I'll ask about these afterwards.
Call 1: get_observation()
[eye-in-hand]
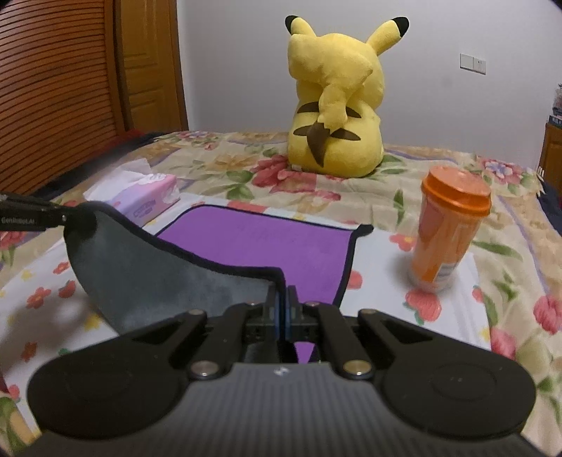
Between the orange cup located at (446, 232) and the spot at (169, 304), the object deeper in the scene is the orange cup located at (446, 232).
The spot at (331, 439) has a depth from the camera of 34 mm.
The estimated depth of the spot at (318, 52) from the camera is 450 mm.
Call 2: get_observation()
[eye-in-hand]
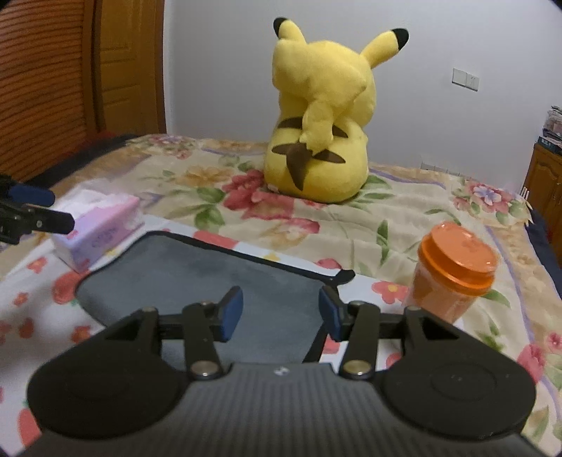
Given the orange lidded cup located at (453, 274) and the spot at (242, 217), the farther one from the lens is the spot at (242, 217).
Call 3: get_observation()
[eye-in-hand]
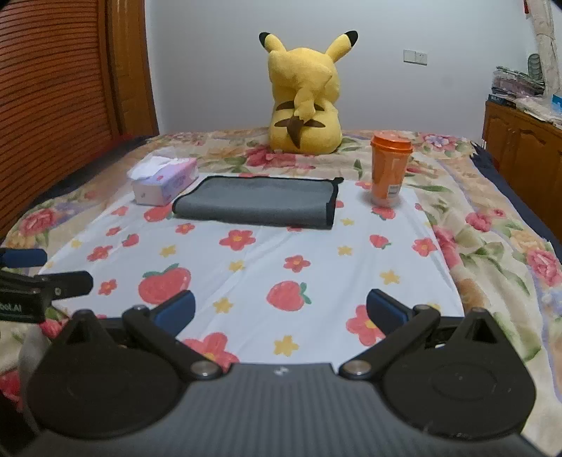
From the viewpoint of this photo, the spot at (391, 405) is 41 mm away.
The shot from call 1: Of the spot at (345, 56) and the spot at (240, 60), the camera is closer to the spot at (345, 56).
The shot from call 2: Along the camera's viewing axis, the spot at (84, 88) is 598 mm out.
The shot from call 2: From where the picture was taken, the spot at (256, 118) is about 1546 mm away.
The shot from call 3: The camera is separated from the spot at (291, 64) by 643 mm.
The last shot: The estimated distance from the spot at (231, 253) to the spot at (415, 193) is 441 mm.
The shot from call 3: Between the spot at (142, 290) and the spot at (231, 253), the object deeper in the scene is the spot at (231, 253).
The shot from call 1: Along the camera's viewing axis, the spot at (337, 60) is 443 mm out.
